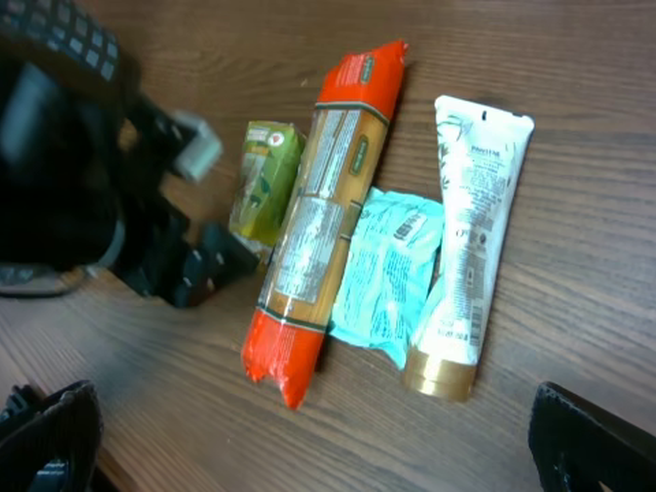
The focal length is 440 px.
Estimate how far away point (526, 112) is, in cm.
33.7
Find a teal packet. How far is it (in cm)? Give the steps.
Location: (401, 226)
Edge pixels: (367, 348), (409, 195)
Size in pixels = sqrt((409 - 367)**2 + (348 - 195)**2) = 159 px
Physical size ~ 12.5 cm
Distance from the camera = focal length * physical size / size in pixels = 440 * 12.5 / 159 = 34.6 cm
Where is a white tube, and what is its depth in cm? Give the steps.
Location: (485, 134)
Edge pixels: (419, 390), (486, 107)
Size in pixels = sqrt((486 - 419)**2 + (390 - 107)**2) = 291 px
Physical size ~ 20.9 cm
Distance from the camera = focal length * physical size / size in pixels = 440 * 20.9 / 291 = 31.6 cm
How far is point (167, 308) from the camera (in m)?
0.487
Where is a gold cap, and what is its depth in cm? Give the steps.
Location: (436, 376)
Edge pixels: (406, 366), (470, 386)
Size in pixels = sqrt((470 - 406)**2 + (386 - 366)**2) = 67 px
Physical size ~ 4.2 cm
Distance from the camera = focal length * physical size / size in pixels = 440 * 4.2 / 67 = 27.6 cm
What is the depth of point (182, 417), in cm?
44.5
